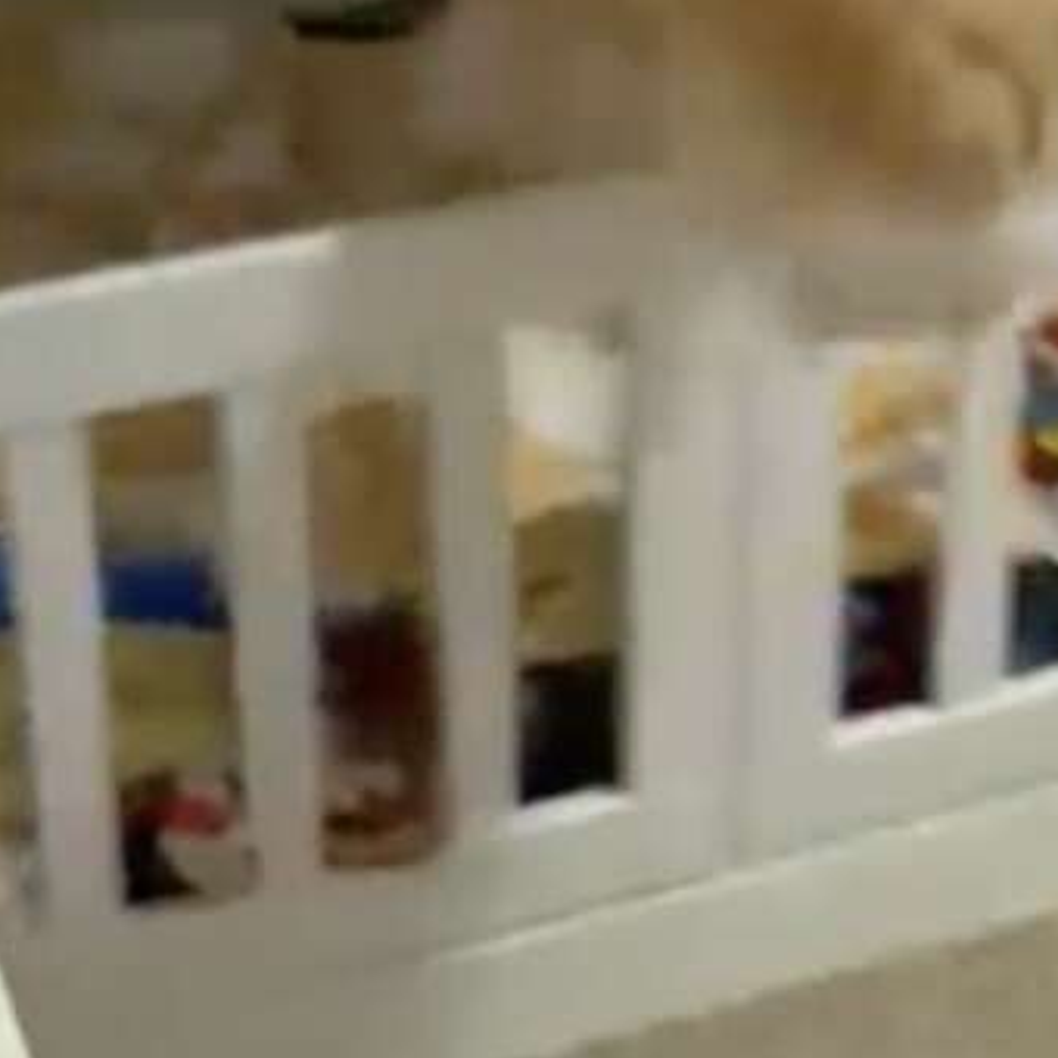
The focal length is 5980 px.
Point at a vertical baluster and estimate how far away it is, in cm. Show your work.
Pixel: (788, 577)
Endpoints: (776, 309), (788, 844)
Apparent span = sqrt((788 - 776)**2 + (844 - 309)**2) = 535 px
Actual span ~ 25.8 cm
Depth = focal length * actual span / apparent span = 5980 * 25.8 / 535 = 288.4 cm
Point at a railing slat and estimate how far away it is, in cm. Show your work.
Pixel: (275, 623)
Endpoints: (262, 381), (287, 885)
Apparent span = sqrt((287 - 262)**2 + (885 - 381)**2) = 505 px
Actual span ~ 23.3 cm
Depth = focal length * actual span / apparent span = 5980 * 23.3 / 505 = 275.9 cm
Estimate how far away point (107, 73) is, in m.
3.257
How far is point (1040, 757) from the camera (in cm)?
301.5
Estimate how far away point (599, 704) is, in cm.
298.2
